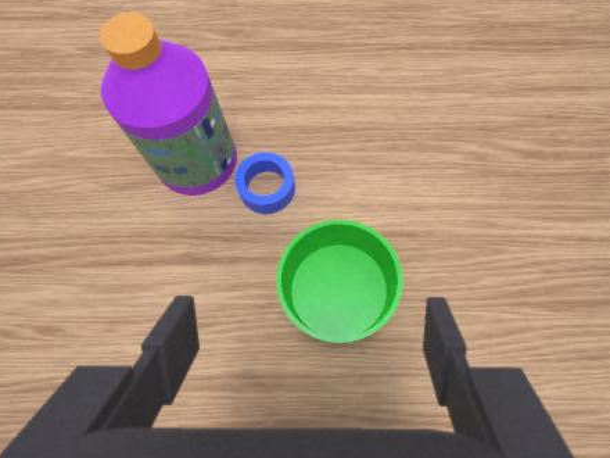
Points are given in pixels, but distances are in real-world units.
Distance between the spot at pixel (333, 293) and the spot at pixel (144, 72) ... 19.5 cm
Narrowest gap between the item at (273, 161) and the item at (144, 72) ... 1.0 cm
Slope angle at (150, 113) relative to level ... 53°
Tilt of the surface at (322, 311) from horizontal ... 0°
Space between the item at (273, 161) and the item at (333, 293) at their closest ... 4.1 cm
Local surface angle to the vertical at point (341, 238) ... 8°
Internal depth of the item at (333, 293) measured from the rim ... 3.4 cm
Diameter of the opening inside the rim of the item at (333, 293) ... 8.1 cm
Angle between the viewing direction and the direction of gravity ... 22°
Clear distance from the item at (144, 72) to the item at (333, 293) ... 9.0 cm
